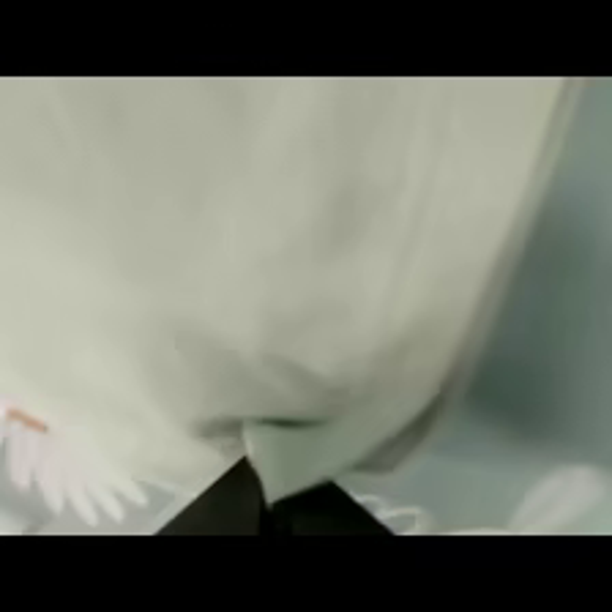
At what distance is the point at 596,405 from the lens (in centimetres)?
11.9

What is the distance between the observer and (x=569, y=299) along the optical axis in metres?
0.111

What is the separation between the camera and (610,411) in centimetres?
11.5

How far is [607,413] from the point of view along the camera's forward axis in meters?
0.116

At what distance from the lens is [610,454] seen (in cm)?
12.2

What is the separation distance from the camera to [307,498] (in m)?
0.150

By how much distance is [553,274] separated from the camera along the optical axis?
4.37 inches
